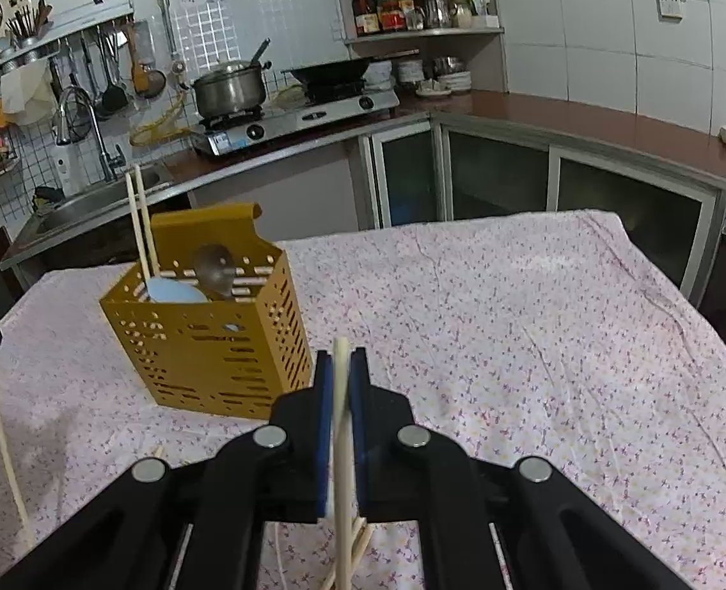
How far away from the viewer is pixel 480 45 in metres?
1.560

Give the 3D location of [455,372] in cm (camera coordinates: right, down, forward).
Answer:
(8.5, 7.2, 35.1)

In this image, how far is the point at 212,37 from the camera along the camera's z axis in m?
1.274

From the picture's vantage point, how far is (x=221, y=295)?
0.315 meters

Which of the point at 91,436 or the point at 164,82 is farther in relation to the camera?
the point at 164,82

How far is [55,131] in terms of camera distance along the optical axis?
1.051m

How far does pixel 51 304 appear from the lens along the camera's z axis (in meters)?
0.512

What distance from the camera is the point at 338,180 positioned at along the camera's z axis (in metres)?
1.337

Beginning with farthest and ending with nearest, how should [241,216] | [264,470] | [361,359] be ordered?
[241,216] > [361,359] > [264,470]

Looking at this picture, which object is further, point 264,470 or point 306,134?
point 306,134

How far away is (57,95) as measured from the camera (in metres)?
0.997

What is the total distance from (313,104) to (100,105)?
0.788m

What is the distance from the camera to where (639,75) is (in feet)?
3.402

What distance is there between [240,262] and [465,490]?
29.7 cm

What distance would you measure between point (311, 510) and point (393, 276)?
1.393 feet

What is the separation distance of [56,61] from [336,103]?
1108 millimetres

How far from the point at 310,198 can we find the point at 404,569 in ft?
4.004

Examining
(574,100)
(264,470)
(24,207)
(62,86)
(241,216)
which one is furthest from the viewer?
(574,100)

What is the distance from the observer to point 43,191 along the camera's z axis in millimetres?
1076

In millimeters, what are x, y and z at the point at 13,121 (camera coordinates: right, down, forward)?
(-1246, -584, 877)

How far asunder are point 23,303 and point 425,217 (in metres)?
1.423

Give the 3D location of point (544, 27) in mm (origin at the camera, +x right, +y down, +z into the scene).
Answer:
(799, -1105, 1259)

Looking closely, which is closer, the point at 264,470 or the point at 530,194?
the point at 264,470
